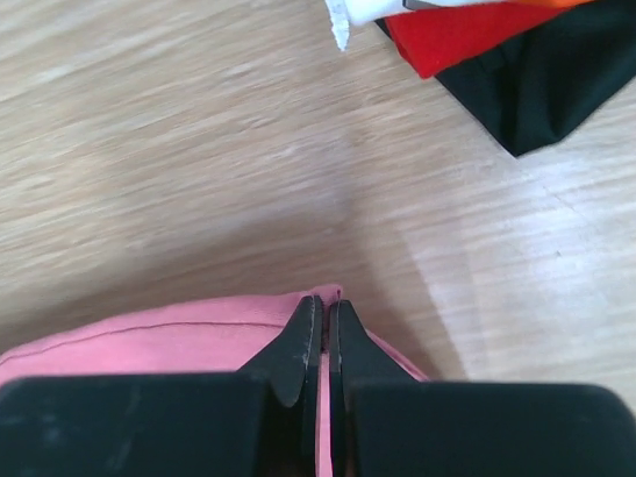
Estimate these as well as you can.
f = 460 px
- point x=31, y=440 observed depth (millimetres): 32
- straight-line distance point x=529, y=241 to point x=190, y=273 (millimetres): 168
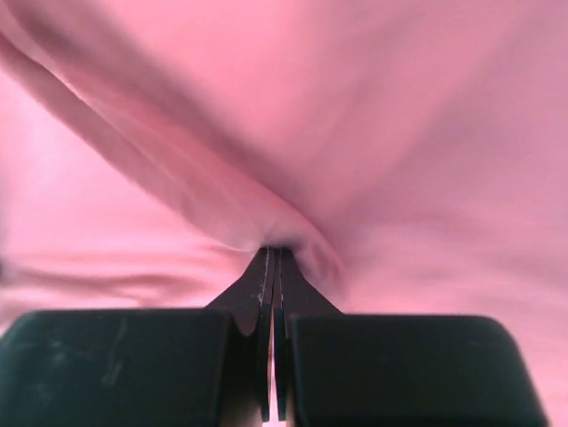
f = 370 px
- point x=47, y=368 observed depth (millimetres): 31
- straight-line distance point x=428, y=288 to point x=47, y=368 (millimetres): 139
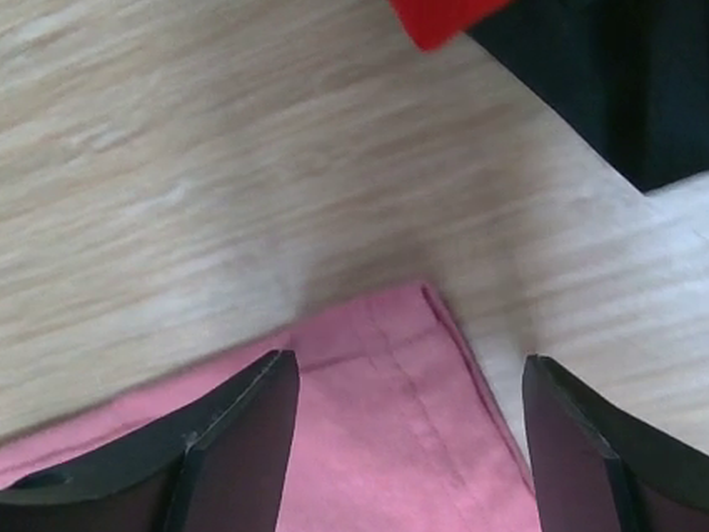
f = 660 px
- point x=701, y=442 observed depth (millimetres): 153
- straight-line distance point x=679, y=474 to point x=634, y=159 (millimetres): 59
